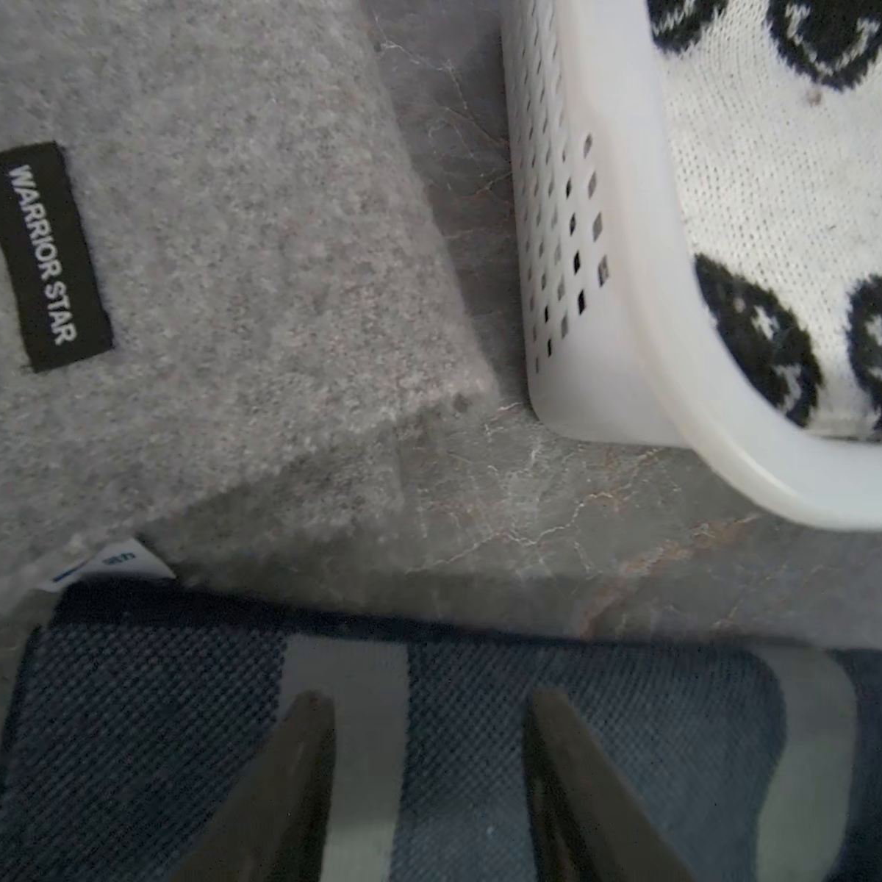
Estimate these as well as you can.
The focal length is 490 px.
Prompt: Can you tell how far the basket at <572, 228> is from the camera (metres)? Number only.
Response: 0.134

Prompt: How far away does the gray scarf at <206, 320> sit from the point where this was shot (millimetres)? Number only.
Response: 112

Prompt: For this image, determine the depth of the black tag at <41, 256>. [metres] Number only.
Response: 0.108

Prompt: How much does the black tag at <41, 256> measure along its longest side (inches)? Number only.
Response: 1.9

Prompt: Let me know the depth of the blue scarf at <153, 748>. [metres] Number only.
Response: 0.112

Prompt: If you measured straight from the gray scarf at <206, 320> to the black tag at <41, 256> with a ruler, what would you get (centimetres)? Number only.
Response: 3.7

